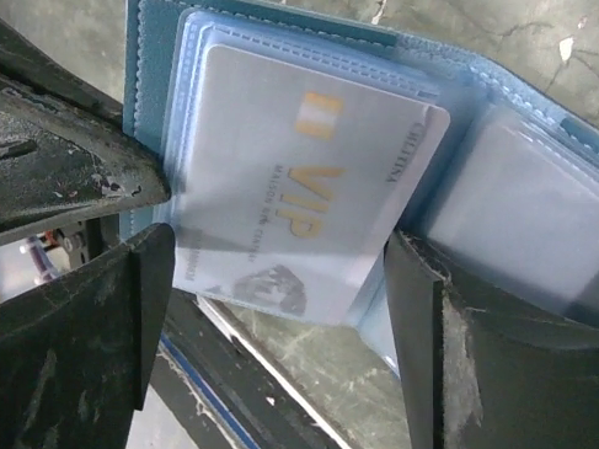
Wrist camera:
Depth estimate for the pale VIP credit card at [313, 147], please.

12.1 cm

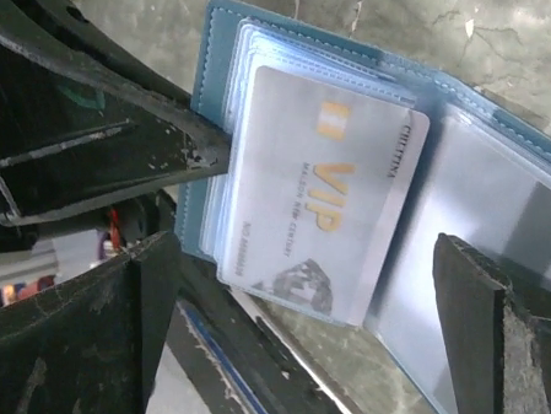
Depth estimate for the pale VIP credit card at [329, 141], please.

16.1 cm

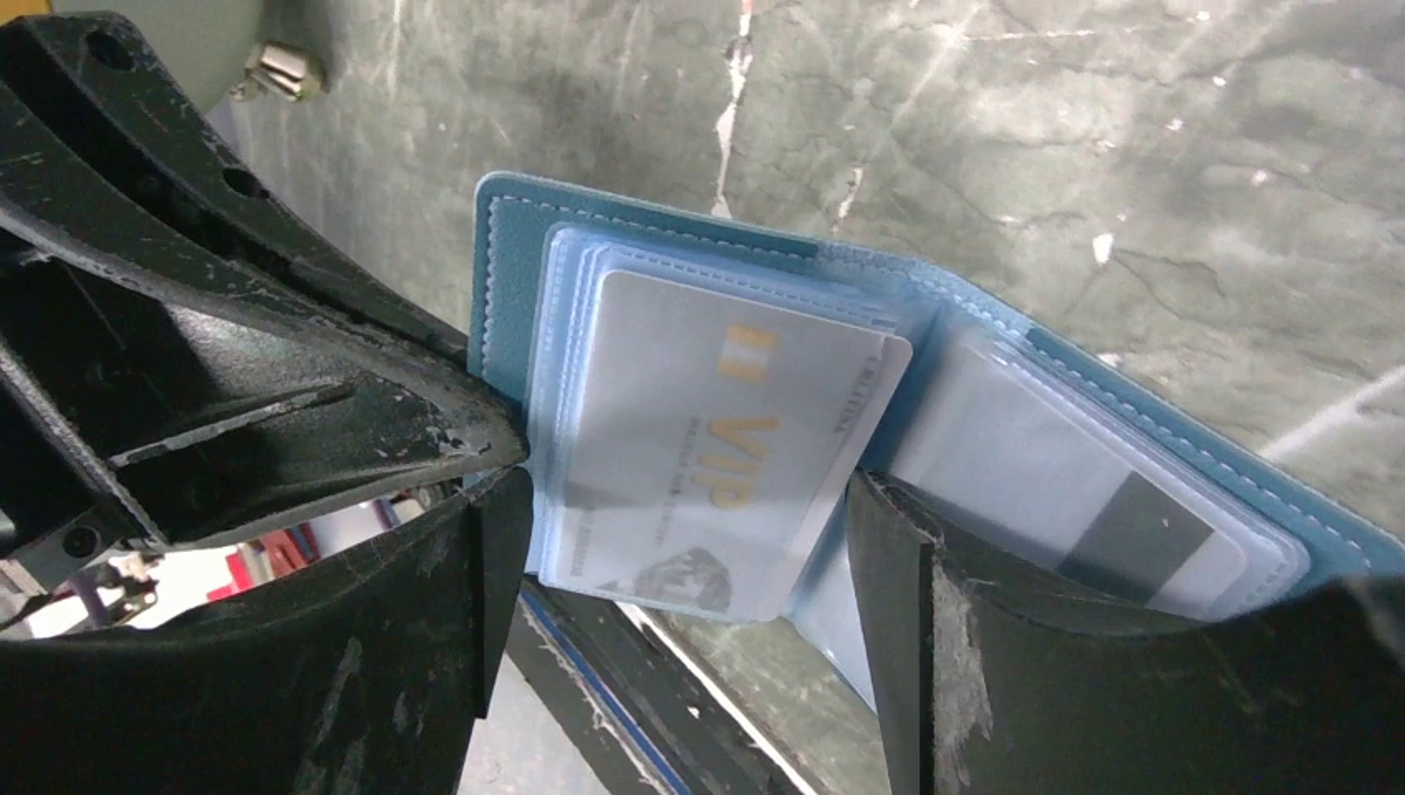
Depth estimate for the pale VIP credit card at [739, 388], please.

12.4 cm

